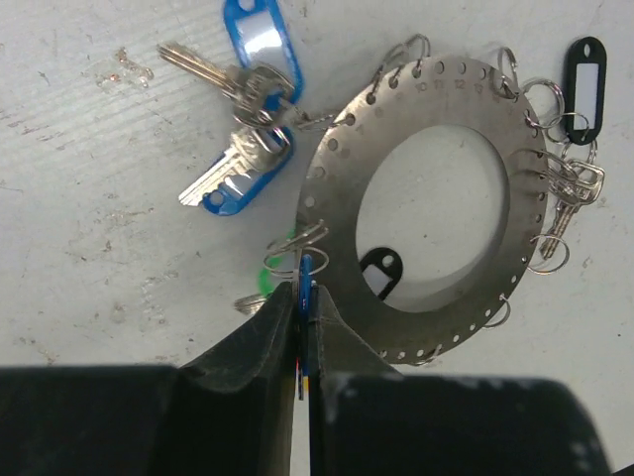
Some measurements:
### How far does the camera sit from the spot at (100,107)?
From where the picture was taken, the spot at (100,107) is about 0.170 m away.

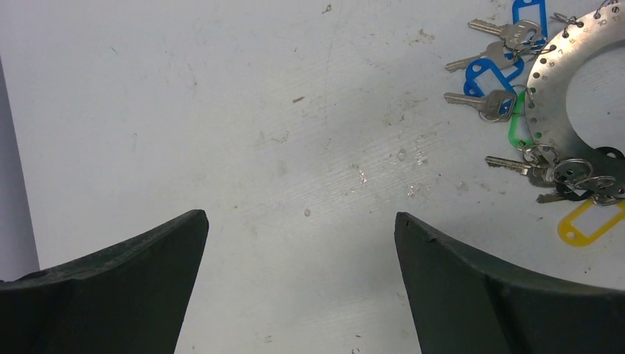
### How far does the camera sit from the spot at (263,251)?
From where the picture was taken, the spot at (263,251) is about 0.311 m away.

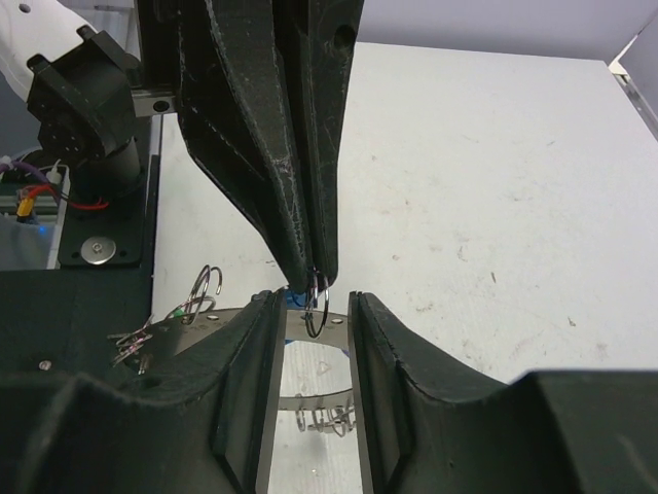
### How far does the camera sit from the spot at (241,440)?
From where the picture was taken, the spot at (241,440) is about 0.082 m away.

